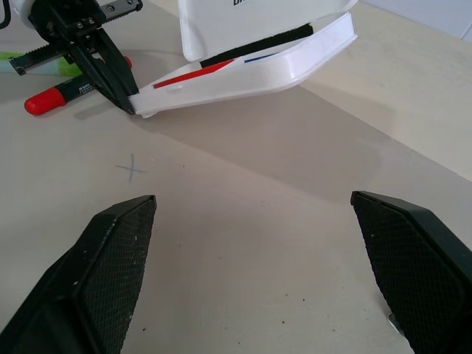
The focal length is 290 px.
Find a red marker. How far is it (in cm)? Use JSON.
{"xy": [56, 96], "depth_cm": 26.0}
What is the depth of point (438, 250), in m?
0.062
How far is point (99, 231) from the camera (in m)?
0.069
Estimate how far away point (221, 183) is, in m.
0.232
